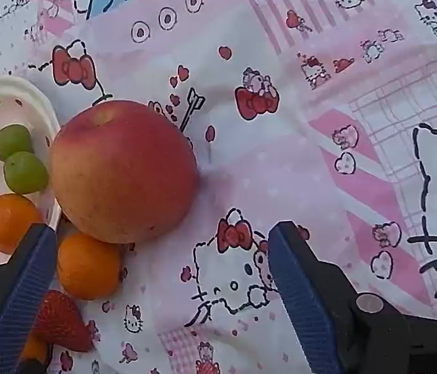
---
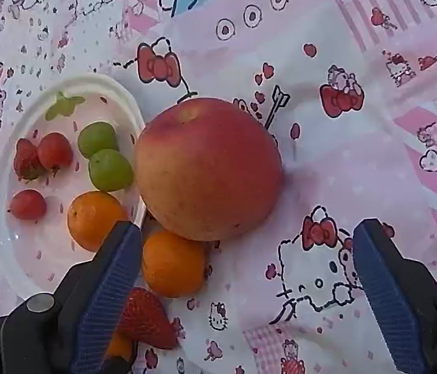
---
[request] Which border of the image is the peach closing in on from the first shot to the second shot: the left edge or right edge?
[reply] right edge
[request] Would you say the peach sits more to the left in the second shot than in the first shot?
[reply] no
